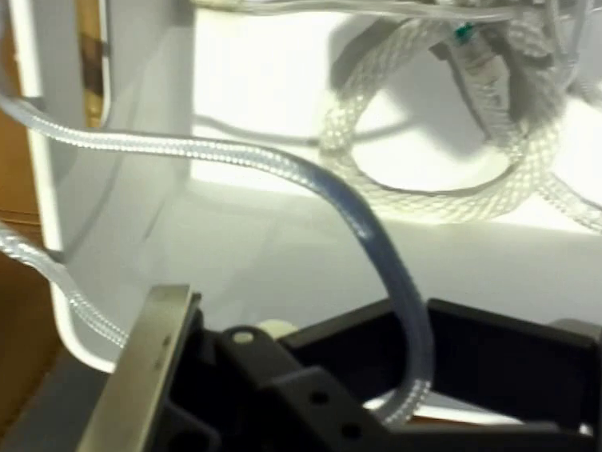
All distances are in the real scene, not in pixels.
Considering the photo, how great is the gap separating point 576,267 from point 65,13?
1.067ft

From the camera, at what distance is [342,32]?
33.5cm

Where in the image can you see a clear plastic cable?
[206, 149]

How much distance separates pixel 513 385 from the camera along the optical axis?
0.429 ft

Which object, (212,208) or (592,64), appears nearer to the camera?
(592,64)

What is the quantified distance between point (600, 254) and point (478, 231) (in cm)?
8.0

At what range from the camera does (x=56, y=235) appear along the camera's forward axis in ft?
0.766

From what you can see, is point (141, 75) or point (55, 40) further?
point (141, 75)

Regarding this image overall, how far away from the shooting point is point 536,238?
1.293 feet

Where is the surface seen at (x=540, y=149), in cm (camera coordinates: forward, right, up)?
(35.1, 14.2, 4.6)

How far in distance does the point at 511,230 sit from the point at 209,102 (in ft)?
0.712

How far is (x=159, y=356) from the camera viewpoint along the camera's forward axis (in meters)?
0.108

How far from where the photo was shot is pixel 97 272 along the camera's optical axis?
0.279m

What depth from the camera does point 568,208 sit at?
0.384 metres

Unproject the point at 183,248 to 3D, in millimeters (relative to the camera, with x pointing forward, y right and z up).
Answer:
(349, -70, -13)

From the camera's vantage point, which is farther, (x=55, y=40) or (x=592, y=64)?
(x=592, y=64)

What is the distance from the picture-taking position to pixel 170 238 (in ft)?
1.160

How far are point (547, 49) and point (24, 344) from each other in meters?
0.340
